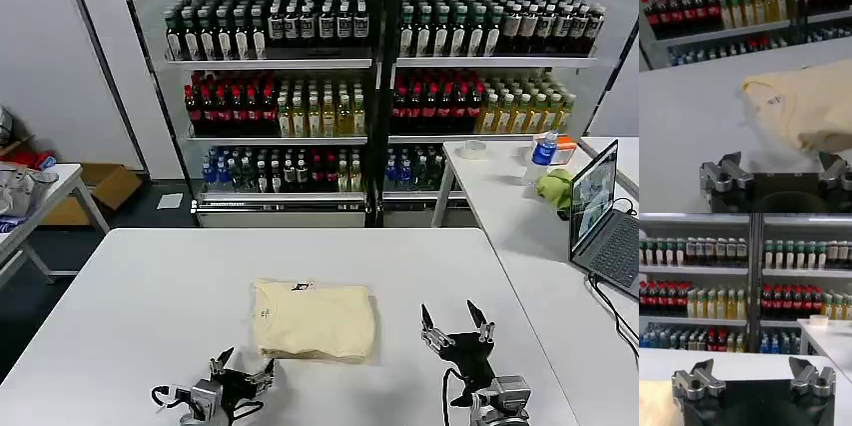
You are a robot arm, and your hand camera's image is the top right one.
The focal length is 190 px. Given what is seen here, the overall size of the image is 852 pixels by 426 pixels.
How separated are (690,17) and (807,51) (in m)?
0.933

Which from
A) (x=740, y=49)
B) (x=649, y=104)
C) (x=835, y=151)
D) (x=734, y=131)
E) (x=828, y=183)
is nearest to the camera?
(x=828, y=183)

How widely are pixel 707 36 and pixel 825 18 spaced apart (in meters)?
0.782

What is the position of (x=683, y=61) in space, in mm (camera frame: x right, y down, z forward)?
(-419, -310, 1367)

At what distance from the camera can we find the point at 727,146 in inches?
10.61

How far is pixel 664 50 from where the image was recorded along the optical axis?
141.8cm

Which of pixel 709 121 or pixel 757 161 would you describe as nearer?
pixel 757 161

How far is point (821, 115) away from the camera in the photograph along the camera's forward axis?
0.264 m

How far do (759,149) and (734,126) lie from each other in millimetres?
67

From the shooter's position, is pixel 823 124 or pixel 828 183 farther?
pixel 823 124

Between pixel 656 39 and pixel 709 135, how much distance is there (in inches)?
46.82

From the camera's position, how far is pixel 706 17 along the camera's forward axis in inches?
48.22

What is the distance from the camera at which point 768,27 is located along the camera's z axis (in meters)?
1.250

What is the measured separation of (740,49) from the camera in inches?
54.89

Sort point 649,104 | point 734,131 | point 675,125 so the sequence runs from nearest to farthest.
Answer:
1. point 734,131
2. point 675,125
3. point 649,104

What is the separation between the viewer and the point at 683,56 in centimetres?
144.7

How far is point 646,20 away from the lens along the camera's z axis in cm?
123.2

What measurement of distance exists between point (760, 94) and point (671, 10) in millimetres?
1106

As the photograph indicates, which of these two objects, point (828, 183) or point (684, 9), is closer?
point (828, 183)

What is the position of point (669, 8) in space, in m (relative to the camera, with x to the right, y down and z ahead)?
(-0.442, -0.576, 1.187)

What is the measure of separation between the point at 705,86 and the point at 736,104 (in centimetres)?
11.6

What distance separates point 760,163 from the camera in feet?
0.766

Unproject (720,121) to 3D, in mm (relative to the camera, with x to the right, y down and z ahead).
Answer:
(-39, 24, 321)
